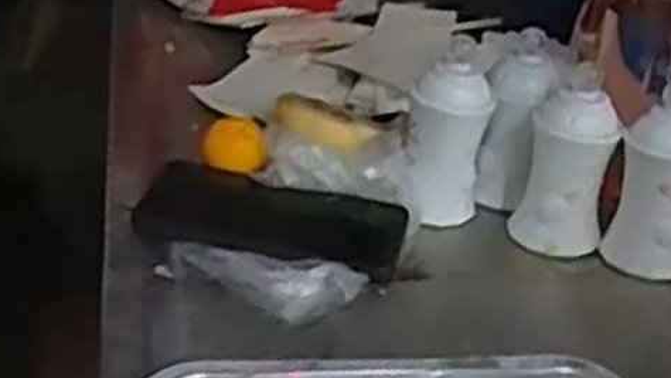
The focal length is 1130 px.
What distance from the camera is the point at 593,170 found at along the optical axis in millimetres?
709

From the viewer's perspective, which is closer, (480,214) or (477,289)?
(477,289)

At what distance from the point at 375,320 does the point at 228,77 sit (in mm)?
341

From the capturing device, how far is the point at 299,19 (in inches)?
38.57

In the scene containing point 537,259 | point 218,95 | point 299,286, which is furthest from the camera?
point 218,95

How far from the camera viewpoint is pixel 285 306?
0.636 metres

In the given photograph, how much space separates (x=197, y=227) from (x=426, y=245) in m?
0.145

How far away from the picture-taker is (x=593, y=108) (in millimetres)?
704

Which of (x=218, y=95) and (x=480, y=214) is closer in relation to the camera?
(x=480, y=214)

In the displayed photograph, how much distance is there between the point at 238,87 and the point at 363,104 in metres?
0.113

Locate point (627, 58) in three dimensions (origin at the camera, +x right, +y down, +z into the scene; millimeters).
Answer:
(199, -89, 776)

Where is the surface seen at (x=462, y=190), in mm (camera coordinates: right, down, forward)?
(84, 1, 747)

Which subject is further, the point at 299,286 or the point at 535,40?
the point at 535,40

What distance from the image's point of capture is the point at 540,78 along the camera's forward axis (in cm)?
75.9

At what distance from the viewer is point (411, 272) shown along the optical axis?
68.4cm

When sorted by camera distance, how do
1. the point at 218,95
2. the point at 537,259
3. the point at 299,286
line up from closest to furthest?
1. the point at 299,286
2. the point at 537,259
3. the point at 218,95

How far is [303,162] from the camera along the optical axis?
2.424ft

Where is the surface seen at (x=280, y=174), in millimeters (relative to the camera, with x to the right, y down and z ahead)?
(-36, -9, 735)

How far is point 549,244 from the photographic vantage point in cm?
73.0

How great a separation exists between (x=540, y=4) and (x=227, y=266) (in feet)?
1.646

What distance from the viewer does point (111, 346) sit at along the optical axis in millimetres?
607

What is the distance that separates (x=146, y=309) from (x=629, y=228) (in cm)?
30.3

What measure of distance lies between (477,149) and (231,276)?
7.89 inches
